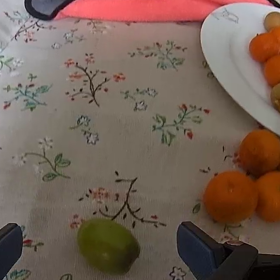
How far into the scene is the loose green fruit seen at column 107, row 251, counting from the camera, in inches? Use a full sentence. Answer: From where the picture was taken, the loose green fruit seen at column 107, row 251 is about 6.0 inches away.
Check whether the loose green fruit seen at column 107, row 251 measures more than 2 inches from side to side. Yes or no? Answer: no
